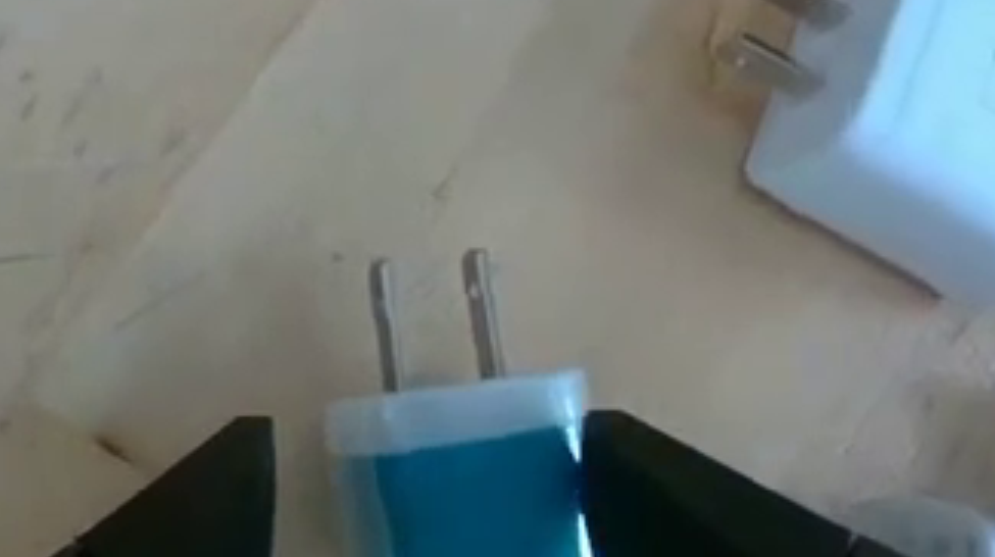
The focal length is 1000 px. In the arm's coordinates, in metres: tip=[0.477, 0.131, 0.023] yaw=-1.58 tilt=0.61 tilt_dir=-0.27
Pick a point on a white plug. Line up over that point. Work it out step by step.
White plug: pixel (956, 120)
Spot straight below the gripper: (449, 473)
Gap right in the picture ≈ 0.073 m
Gap up in the picture ≈ 0.048 m
Picture right, in the arm's axes = (cos(yaw), sin(yaw)) = (cos(-1.58), sin(-1.58)) = (-0.009, -1.000)
Picture up, in the arm's axes = (-sin(yaw), cos(yaw)) = (1.000, -0.009)
Move = gap right × picture right + gap up × picture up = 0.073 × (-0.009, -1.000) + 0.048 × (1.000, -0.009) = (0.047, -0.073) m
Target = tip + move = (0.477, 0.131) + (0.047, -0.073) = (0.524, 0.058) m
Length of the move = √(0.047² + (-0.073)²) = 0.087 m
Lined up before moving (within 0.02 m)? 0.087 ≥ 0.02, so no
